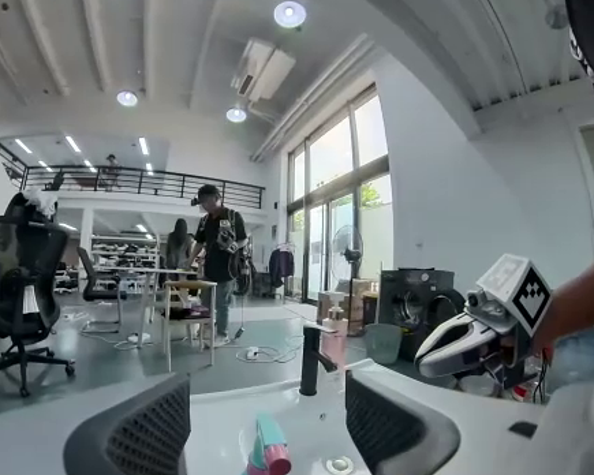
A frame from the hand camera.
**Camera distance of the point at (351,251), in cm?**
289.4

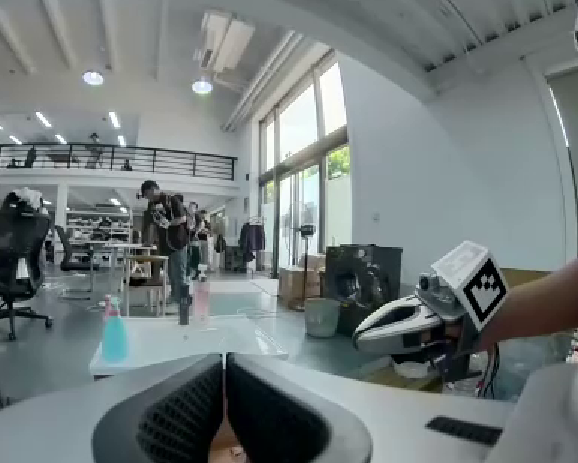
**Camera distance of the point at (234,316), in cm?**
104.8

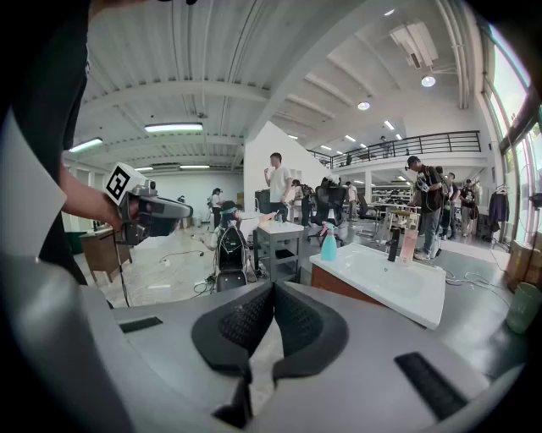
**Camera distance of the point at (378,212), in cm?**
239.0

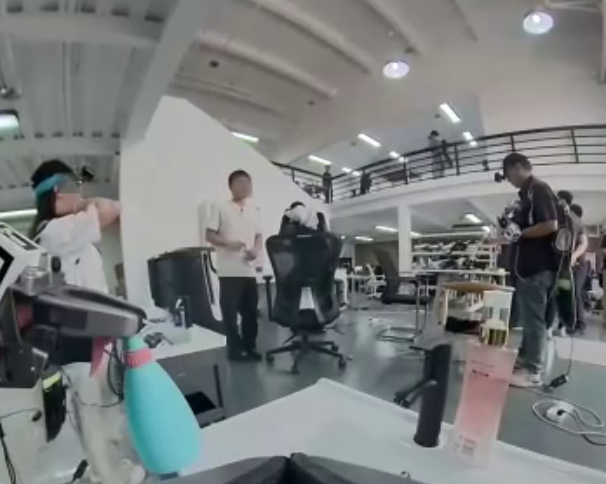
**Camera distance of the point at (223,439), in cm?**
37.1

